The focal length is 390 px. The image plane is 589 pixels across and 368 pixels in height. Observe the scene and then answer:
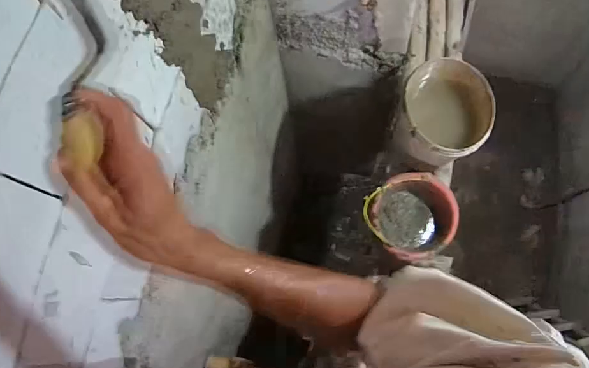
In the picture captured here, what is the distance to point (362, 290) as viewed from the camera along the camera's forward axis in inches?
14.64

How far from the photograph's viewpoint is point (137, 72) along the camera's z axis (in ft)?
2.098

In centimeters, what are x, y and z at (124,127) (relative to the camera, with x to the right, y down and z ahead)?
(-11.0, -3.5, 23.7)

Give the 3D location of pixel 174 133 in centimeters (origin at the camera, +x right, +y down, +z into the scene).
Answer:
(-26.7, -11.1, 84.3)

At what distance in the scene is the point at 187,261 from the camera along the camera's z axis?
0.923 feet

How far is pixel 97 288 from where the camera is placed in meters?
0.673

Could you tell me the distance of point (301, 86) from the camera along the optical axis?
5.830 ft

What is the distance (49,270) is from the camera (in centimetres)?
52.8

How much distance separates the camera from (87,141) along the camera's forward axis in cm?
23.0

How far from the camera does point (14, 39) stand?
0.352 meters

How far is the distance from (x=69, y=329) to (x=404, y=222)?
109.6 centimetres

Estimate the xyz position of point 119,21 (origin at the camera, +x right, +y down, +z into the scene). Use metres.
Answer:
(-0.278, -0.260, 0.546)

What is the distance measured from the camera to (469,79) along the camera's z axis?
3.895 ft
